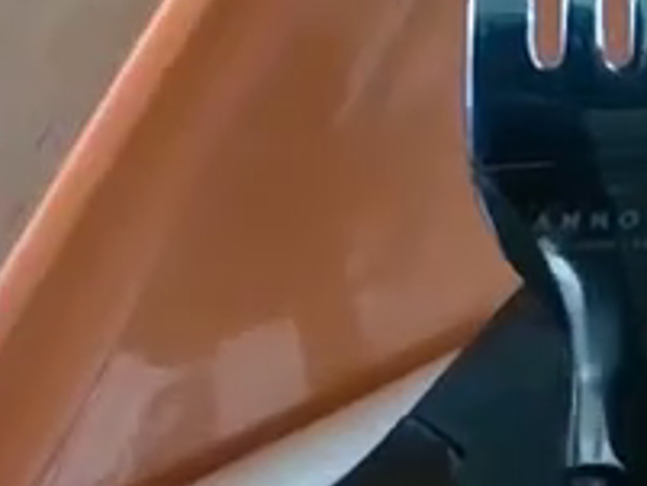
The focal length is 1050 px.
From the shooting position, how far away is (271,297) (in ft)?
0.515

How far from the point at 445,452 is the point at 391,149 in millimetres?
92

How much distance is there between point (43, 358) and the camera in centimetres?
14.9

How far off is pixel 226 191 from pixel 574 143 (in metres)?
0.075

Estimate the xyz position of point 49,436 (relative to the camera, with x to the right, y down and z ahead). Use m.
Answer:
(-0.036, 0.026, 0.153)

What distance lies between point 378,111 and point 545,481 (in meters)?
0.097

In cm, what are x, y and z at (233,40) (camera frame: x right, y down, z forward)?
(-1.2, -2.8, 14.8)

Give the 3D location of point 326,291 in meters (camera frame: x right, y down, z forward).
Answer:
(0.001, 0.007, 0.159)

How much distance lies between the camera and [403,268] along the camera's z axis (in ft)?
0.526

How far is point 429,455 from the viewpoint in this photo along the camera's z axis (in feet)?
0.226

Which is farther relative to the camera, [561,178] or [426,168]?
[426,168]

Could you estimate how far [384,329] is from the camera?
0.162m

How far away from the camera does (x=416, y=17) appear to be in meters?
0.154

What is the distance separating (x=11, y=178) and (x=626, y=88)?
9.2cm

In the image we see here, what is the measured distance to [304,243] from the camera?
0.513 ft

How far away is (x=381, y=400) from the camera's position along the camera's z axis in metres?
0.163

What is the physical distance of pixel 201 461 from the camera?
0.160 meters

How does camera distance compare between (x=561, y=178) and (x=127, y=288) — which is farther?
(x=127, y=288)
